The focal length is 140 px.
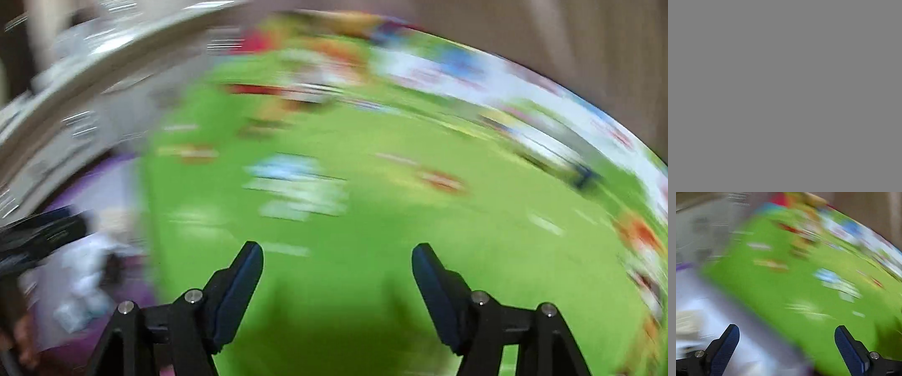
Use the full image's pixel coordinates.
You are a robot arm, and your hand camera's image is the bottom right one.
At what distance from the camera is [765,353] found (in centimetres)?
24.4

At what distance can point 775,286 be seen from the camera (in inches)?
8.44

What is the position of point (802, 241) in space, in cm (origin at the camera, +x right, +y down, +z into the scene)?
(3.5, -11.1, 34.4)

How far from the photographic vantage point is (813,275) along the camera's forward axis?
0.910 ft

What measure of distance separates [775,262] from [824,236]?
282mm

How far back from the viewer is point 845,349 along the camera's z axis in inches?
3.25

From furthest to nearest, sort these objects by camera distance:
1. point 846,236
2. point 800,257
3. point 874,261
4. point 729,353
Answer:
point 846,236 → point 874,261 → point 800,257 → point 729,353

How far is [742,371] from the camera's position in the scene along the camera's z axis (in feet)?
0.68

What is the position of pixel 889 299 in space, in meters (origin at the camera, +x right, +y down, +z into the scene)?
(0.268, 0.040, 0.287)

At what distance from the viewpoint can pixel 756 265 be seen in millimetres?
217

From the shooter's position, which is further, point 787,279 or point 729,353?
point 787,279

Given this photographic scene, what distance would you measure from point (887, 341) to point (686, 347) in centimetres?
38.0

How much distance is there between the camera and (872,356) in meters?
0.06

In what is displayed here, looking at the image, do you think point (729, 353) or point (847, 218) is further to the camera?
point (847, 218)

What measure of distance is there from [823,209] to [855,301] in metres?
0.50

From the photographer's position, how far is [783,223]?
296 millimetres

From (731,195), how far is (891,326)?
585 mm
